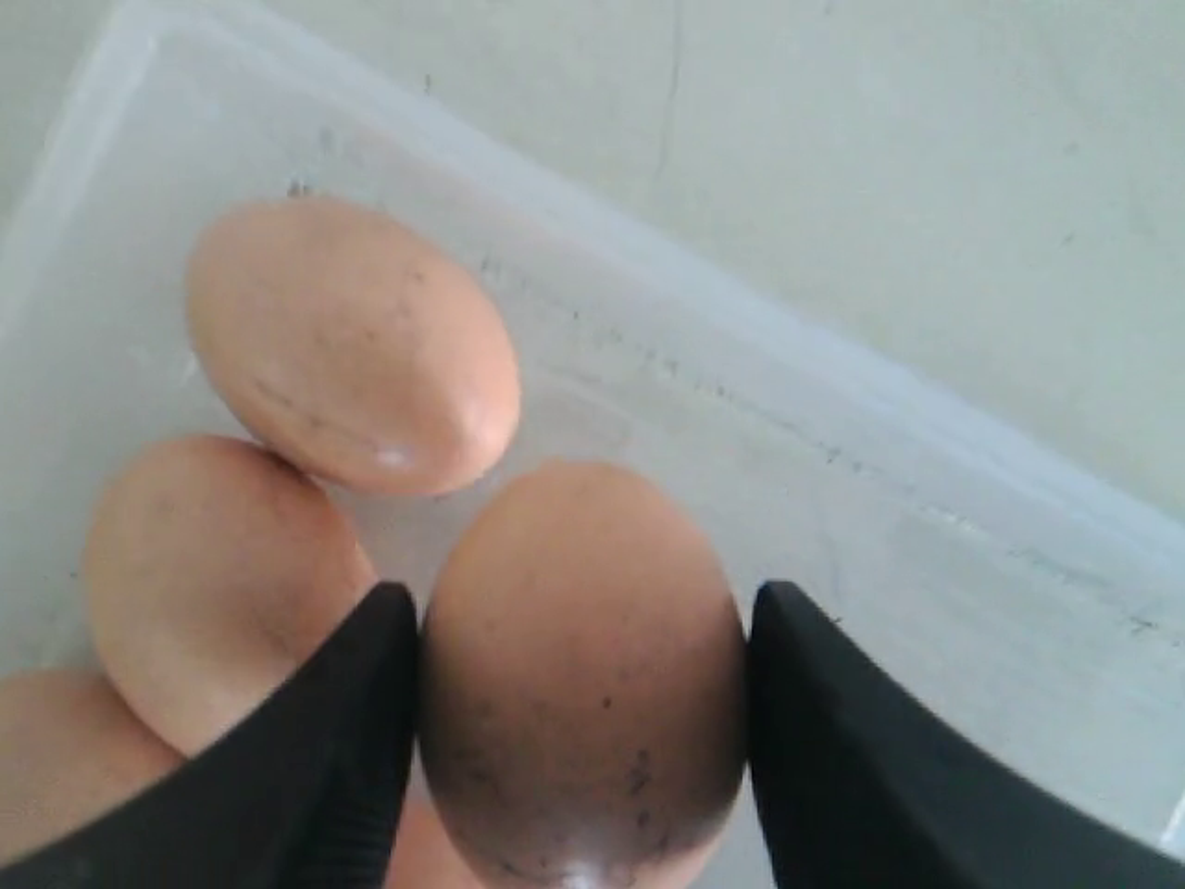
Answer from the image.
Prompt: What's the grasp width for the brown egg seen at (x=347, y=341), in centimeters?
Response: 4.2 cm

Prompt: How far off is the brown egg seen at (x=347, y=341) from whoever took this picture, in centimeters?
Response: 13.7 cm

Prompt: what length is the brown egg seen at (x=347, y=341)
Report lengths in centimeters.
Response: 5.9 cm

